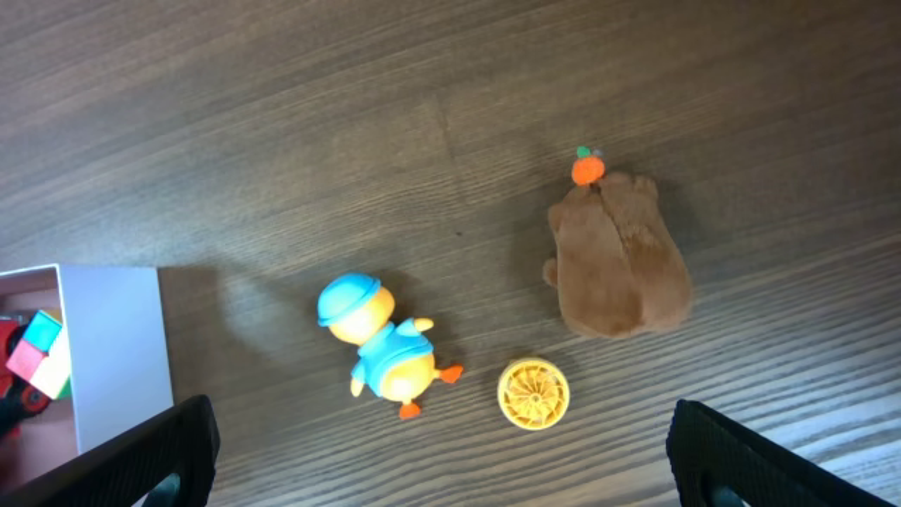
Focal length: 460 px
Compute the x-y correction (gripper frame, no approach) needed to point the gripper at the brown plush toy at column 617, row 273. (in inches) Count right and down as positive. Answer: 4.0, 2.1
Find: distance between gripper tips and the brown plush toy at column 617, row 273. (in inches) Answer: 8.1
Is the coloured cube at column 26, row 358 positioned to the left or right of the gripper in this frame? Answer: left
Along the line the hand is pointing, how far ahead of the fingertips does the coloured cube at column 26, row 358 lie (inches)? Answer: 7.9
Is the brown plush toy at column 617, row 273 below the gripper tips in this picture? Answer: no
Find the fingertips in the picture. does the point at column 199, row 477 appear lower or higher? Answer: lower
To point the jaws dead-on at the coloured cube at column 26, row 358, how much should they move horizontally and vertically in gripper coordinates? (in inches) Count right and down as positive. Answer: -12.4, 5.5
